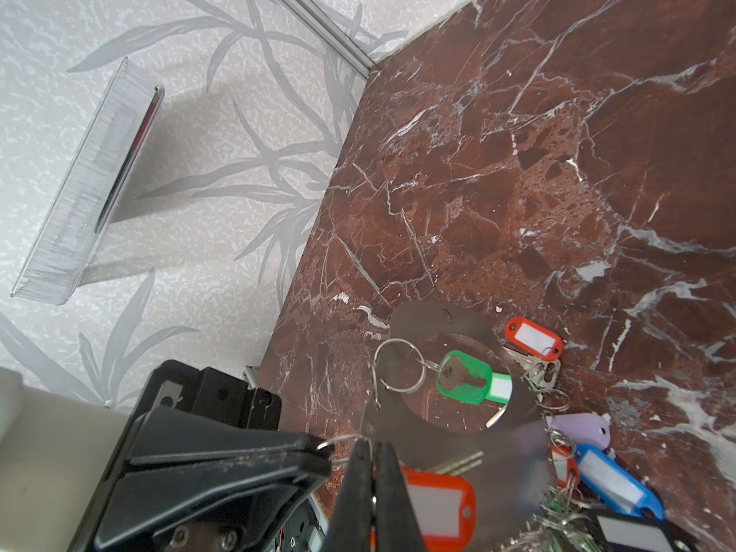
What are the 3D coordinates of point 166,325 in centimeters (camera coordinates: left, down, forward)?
(41.1, 9.5, 63.7)

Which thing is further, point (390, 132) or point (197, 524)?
point (390, 132)

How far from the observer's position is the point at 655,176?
22.6cm

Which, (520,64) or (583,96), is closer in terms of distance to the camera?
(583,96)

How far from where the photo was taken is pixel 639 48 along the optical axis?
0.26m

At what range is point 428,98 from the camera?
0.49m

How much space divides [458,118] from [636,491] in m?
0.40

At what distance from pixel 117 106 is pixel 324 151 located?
15.73 inches

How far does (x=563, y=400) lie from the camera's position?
226 millimetres

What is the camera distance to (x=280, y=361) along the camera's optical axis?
0.60 metres

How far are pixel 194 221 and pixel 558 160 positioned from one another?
2.068 ft

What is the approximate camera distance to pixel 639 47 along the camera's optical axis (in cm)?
26.3

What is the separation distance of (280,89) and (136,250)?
0.42 metres

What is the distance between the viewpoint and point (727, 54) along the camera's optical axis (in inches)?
8.50

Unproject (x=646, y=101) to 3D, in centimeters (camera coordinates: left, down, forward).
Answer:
(-22.1, -12.9, 24.6)

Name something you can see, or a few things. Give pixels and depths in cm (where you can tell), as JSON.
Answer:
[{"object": "red-orange tagged key", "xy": [436, 502], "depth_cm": 9.6}, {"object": "orange-red tag", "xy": [533, 337], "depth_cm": 24.6}, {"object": "green-tagged key", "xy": [467, 380]}]

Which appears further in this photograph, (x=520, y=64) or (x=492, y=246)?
(x=520, y=64)

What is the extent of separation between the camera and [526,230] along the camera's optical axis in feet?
0.95
